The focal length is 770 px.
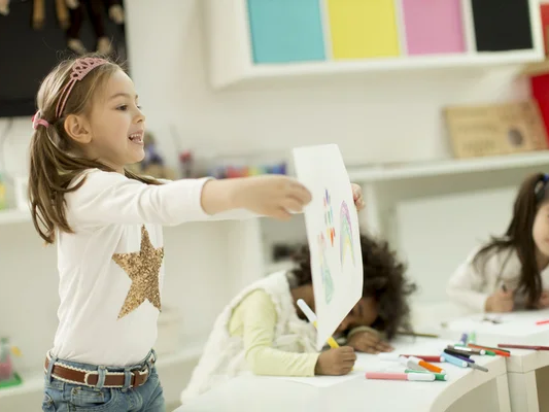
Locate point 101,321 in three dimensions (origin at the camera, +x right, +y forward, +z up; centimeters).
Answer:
(-29, 130, -20)

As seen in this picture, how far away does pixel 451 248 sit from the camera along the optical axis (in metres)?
3.42

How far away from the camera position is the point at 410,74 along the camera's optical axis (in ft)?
10.8

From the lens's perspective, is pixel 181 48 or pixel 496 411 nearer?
pixel 496 411

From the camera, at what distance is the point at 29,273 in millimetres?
2745

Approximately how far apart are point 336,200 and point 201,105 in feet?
6.16

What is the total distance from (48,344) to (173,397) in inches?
20.3

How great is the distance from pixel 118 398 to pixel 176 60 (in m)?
1.90

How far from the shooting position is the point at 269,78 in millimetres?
2877

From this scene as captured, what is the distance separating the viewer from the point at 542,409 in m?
1.91

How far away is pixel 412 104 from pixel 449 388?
2227 mm

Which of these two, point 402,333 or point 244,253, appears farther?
point 244,253

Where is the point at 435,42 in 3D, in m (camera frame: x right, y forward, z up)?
(0.65, 3.11, 0.66)

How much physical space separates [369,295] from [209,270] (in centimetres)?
128

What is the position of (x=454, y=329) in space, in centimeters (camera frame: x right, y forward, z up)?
(44, 186, -30)

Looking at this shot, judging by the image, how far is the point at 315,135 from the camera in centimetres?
325

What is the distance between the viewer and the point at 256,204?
992mm

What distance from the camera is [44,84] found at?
1.37m

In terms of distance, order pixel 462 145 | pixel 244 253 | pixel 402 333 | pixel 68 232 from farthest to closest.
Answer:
1. pixel 462 145
2. pixel 244 253
3. pixel 402 333
4. pixel 68 232

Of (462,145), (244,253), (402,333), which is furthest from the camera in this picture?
(462,145)

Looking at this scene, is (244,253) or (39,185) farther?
(244,253)

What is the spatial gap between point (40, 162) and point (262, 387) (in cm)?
58

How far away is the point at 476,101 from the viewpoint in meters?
3.57
